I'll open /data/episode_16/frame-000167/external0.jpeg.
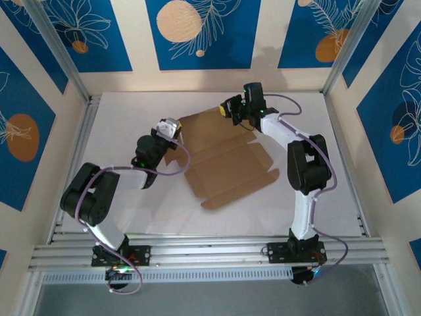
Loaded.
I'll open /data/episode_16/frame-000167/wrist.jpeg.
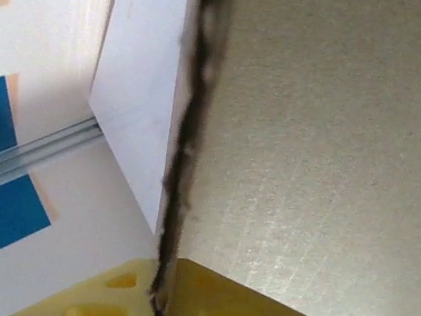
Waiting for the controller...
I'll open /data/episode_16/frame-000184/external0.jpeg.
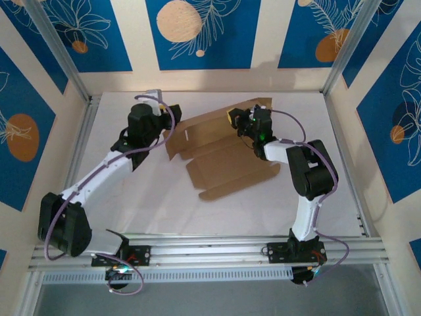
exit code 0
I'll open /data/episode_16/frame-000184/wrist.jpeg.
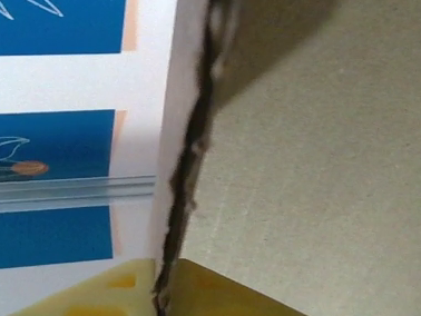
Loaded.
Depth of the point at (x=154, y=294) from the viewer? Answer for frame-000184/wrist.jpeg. 8 cm
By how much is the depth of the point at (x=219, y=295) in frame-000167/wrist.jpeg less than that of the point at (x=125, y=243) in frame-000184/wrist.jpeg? 71 cm
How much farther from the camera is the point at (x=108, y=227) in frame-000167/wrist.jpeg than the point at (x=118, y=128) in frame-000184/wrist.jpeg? 12 cm
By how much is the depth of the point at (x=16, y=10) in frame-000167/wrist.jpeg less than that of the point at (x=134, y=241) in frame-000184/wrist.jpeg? 40 cm
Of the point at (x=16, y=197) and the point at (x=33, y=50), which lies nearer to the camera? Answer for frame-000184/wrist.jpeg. the point at (x=33, y=50)
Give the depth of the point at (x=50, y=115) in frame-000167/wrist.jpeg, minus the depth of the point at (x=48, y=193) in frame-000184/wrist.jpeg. -11 cm
